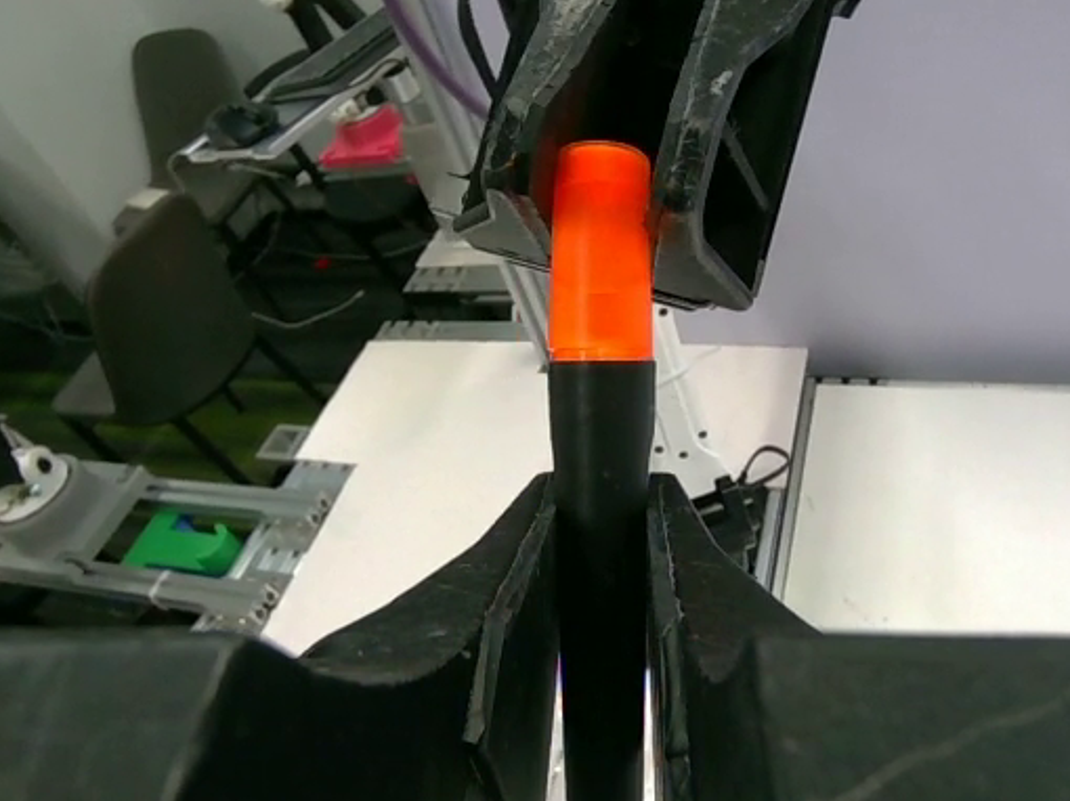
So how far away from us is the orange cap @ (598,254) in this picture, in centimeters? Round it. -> The orange cap @ (598,254) sits about 12 centimeters away.
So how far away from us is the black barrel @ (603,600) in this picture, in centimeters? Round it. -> The black barrel @ (603,600) sits about 12 centimeters away.
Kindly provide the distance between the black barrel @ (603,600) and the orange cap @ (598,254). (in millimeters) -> I'd say 52 millimeters.
